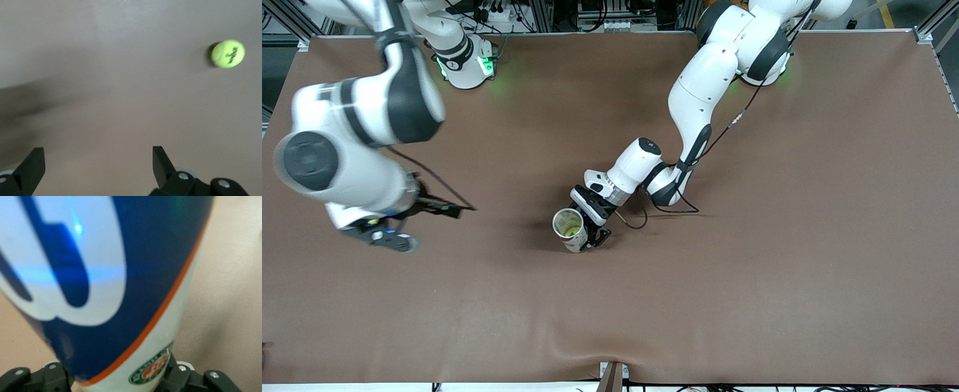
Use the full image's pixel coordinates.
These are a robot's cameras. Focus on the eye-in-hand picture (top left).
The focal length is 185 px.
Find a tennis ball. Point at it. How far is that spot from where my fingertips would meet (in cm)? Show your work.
Where the fingertips would meet: pixel (98, 149), depth ≈ 16.4 cm
Tennis ball: pixel (227, 54), depth ≈ 43.4 cm
Forward = object depth − fingertip depth = 43.4 − 16.4 = 27.0 cm
Right of the fingertips ≈ 28.8 cm
Down from the fingertips ≈ -12.9 cm
Straight-line distance = √(forward² + right² + down²) = √(27.0² + 28.8² + (-12.9)²) = 41.5 cm
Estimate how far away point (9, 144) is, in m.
0.48
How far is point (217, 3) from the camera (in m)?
0.46
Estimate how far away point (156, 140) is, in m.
0.54
